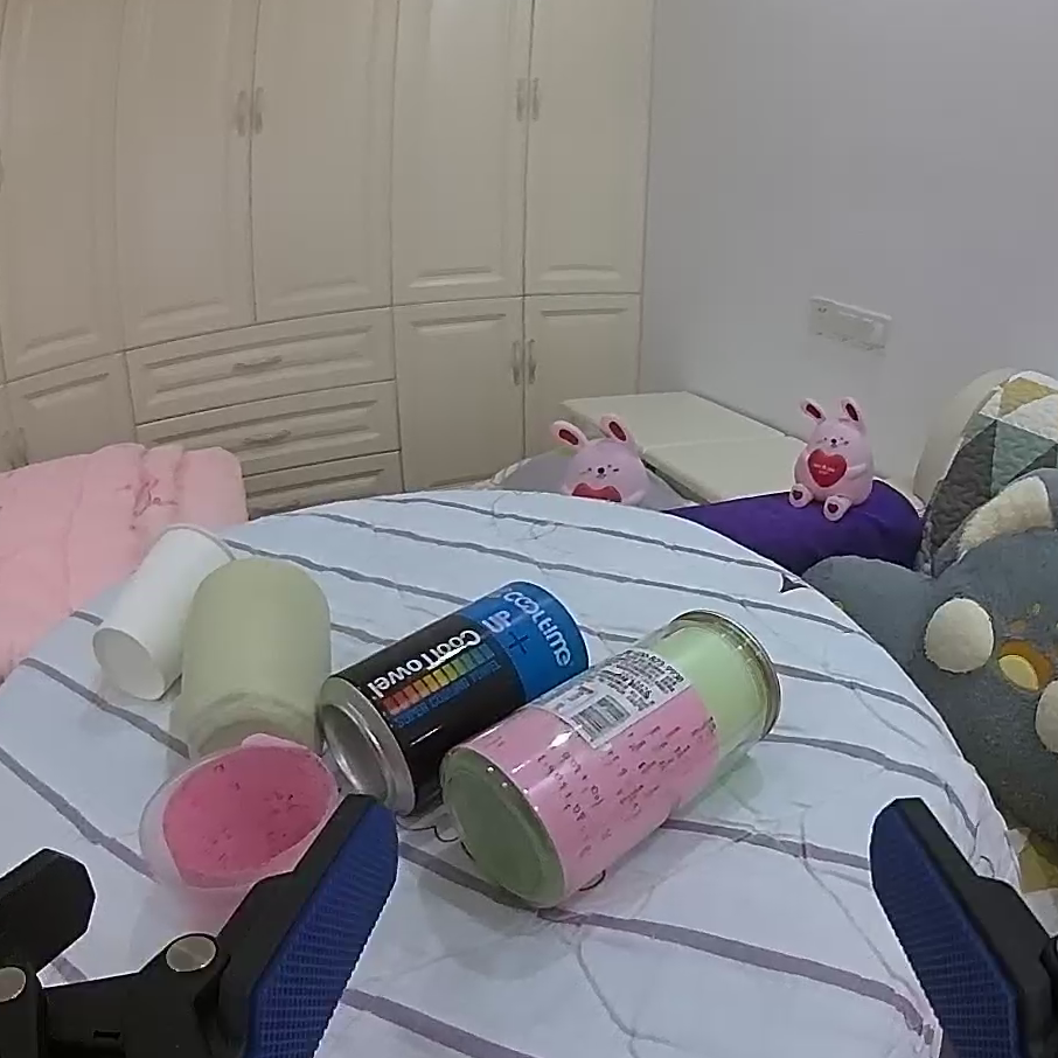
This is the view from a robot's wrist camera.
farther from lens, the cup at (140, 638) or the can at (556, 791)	the cup
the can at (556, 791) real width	0.061 meters
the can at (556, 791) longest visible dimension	0.144 meters
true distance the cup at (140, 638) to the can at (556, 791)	0.248 meters
